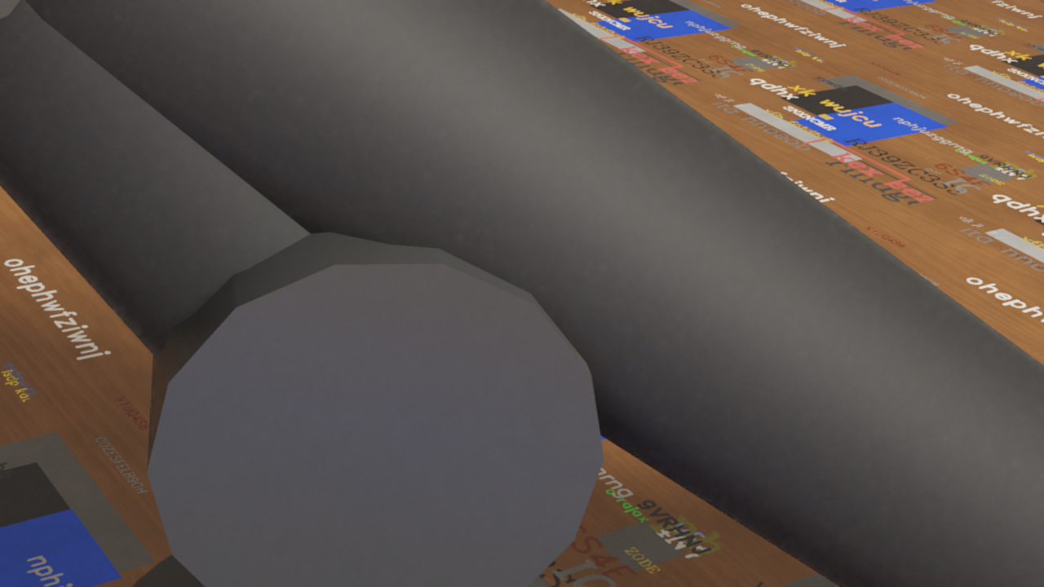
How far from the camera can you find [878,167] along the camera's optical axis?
981 mm

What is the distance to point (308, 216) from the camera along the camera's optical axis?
39.1 centimetres

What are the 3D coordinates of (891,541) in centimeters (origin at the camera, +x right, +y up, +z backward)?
(9.6, -6.4, -43.8)

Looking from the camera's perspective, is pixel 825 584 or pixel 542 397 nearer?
pixel 542 397

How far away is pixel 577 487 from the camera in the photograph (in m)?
0.417

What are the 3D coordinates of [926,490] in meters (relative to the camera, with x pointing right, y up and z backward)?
(0.103, -0.050, -0.430)

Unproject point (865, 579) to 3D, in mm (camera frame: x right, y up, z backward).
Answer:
(92, -76, -453)

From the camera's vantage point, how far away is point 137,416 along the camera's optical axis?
2.186ft

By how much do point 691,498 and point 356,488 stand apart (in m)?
0.263

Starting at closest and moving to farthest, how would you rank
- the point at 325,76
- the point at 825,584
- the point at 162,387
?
the point at 325,76
the point at 162,387
the point at 825,584

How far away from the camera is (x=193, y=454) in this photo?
39.5cm

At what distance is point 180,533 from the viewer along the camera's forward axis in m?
0.404

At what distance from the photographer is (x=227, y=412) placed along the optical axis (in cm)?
39.1

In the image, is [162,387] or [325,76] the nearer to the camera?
[325,76]

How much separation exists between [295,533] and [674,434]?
3.78 inches

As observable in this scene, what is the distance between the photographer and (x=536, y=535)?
0.421 meters

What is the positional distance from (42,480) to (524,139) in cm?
31.3

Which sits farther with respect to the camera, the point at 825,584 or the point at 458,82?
the point at 825,584

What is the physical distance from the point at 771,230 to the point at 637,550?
227 mm

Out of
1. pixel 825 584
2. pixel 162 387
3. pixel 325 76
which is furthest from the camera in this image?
pixel 825 584

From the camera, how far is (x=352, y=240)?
0.391 m

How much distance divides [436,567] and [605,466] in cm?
24.7
